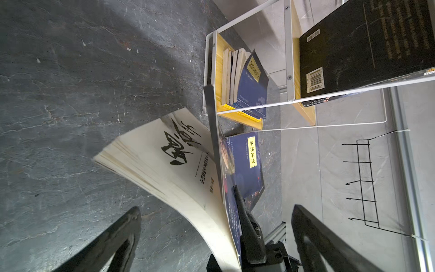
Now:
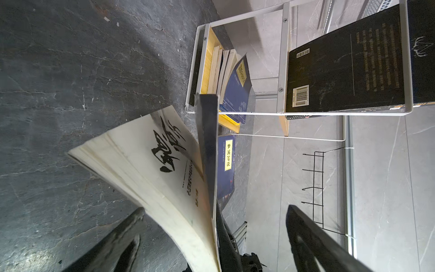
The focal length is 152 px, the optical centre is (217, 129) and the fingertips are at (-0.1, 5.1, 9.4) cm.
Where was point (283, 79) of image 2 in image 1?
[291, 67]
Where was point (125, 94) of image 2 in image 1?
[149, 106]
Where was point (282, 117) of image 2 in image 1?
[297, 105]
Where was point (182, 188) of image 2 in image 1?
[195, 177]
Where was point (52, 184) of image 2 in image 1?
[102, 181]
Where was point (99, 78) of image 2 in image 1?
[128, 96]
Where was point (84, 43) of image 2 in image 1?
[114, 72]
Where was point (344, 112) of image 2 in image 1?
[365, 88]
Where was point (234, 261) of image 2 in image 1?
[257, 246]
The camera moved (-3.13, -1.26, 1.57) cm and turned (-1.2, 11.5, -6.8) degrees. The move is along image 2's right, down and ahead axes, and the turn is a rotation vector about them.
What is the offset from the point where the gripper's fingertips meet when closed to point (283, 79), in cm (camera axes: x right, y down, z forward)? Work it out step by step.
Match in image 1: (291, 67)
Lens distortion: small
Without the rotation = (291, 67) rotated by (1.2, -11.5, 6.8) degrees = (263, 75)
Parallax in x = 263 - 283 = -20 px
Pixels from centre = 263 - 217 = 46 px
Depth = (focal length × move right - pixels from centre × move ahead) / parallax = (152 × (-3.13) - 46 × 1.57) / (-20) = (-475.76 - 72.22) / (-20) = -547.98 / (-20) = 27.4 cm
Right of the camera ≈ 12.0 cm
Down from the camera ≈ -8.3 cm
Offset = (right, down, depth) - fingertips = (12.0, -8.3, 27.4) - (-0.1, 5.1, 9.4) = (12.1, -13.4, 18.0) cm
Between the fingers? no
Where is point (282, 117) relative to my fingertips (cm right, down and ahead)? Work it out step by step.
Match in image 1: (297, 105)
Lens distortion: small
Without the rotation = (297, 105) rotated by (1.2, -11.5, 6.8) degrees = (264, 111)
Parallax in x = 264 - 282 = -18 px
Pixels from centre = 264 - 217 = 47 px
Depth = (focal length × move right - pixels from centre × move ahead) / parallax = (152 × (-3.13) - 47 × 1.57) / (-18) = (-475.76 - 73.79) / (-18) = -549.55 / (-18) = 30.5 cm
Right of the camera ≈ 13.0 cm
Down from the camera ≈ -2.1 cm
Offset = (right, down, depth) - fingertips = (13.0, -2.1, 30.5) - (-0.1, 5.1, 9.4) = (13.1, -7.2, 21.1) cm
Between the fingers? no
